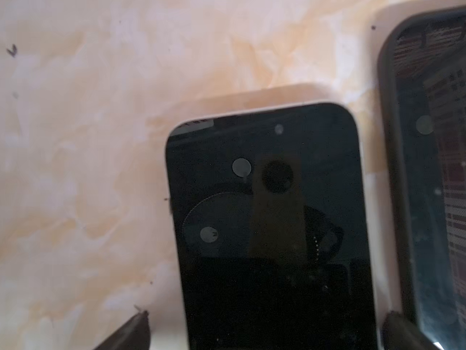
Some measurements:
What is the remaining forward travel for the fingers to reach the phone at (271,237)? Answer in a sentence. In the pointing direction, the distance still to close between the jaws and the phone at (271,237) is 1.1 cm.
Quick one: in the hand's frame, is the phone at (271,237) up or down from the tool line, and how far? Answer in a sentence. The TCP, moving up or down in the tool frame to center on the phone at (271,237), needs to go 3.3 cm up.
